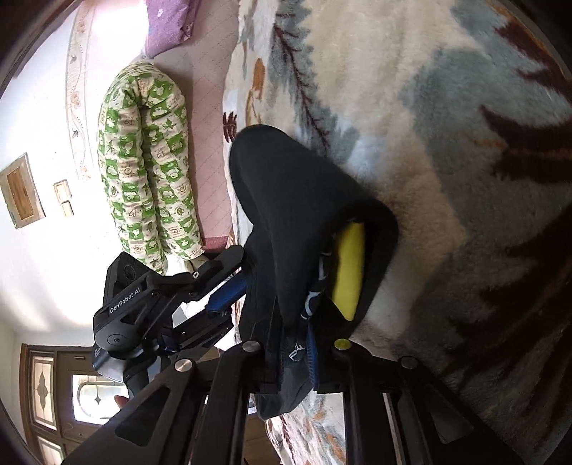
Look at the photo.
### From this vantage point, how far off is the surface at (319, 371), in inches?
Around 2.8 in.

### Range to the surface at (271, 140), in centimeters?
Around 10.8 cm.

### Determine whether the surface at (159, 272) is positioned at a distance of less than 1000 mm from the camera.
Yes.

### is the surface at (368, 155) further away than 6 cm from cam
Yes.

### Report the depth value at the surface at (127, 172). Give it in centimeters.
I'd say 29.5 cm.

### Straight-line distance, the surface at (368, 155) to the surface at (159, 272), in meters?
Approximately 0.552 m.

